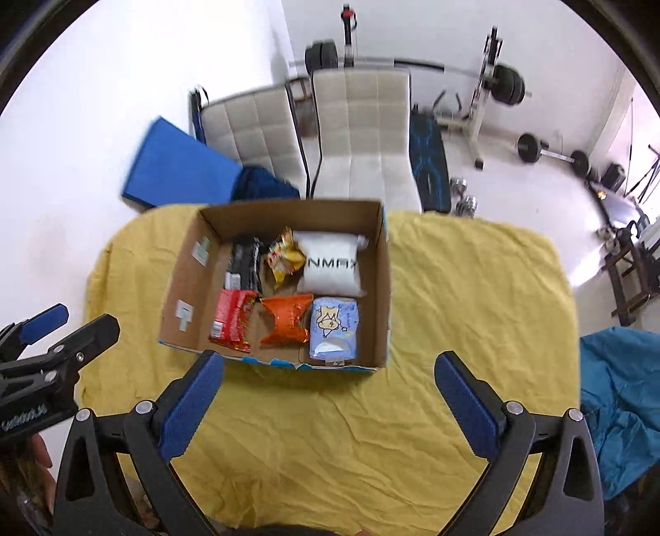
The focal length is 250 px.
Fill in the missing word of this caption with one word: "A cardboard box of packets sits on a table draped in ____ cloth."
Yellow
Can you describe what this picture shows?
Two black grippers with blue pads reach over a cloth-covered table holding an open box of small packages, with chairs and weightlifting equipment behind it.
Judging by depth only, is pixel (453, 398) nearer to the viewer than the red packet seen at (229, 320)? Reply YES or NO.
YES
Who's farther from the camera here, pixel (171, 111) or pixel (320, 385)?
Pixel (171, 111)
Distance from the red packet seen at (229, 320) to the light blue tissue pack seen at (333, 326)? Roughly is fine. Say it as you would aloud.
Seventeen centimetres
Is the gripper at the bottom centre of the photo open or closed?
Wide open
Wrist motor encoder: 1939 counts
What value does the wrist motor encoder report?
1939 counts
